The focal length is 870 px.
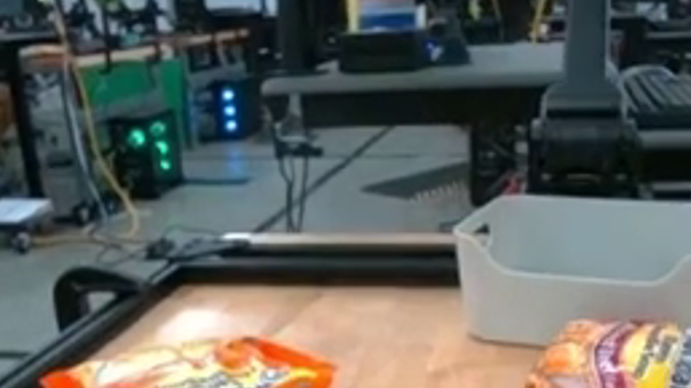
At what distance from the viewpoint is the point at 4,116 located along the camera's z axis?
15.722 feet

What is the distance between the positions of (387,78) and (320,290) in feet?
1.515

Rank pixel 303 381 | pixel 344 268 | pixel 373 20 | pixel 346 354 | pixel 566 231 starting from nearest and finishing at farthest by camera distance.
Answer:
pixel 303 381
pixel 346 354
pixel 566 231
pixel 344 268
pixel 373 20

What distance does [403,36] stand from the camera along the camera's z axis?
3.964 ft

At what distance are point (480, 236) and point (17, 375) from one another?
0.337 metres

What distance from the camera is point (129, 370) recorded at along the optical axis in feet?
1.725

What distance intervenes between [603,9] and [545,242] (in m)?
0.231

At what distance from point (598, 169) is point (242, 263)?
32.9cm

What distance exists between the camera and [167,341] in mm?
676

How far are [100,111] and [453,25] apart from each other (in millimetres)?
3941

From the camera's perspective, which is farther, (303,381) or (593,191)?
(593,191)

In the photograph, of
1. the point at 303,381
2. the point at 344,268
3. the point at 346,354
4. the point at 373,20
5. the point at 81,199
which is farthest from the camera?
the point at 81,199

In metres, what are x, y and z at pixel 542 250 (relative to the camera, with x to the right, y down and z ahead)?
(0.164, 0.046, 0.709)

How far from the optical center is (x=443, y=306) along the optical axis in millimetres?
704

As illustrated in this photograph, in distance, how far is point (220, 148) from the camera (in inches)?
234.40

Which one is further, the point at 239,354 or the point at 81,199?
the point at 81,199

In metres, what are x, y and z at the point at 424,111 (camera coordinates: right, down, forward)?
(0.104, -0.104, 1.130)

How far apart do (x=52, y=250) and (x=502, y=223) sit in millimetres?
3788

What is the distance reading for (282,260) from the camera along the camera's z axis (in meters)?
0.800

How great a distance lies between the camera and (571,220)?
69.6 centimetres

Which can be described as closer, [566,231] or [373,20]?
[566,231]

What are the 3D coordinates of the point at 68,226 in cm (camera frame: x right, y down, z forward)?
(-138.7, 17.8, 459.4)

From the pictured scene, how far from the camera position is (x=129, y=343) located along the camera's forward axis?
67.6 cm
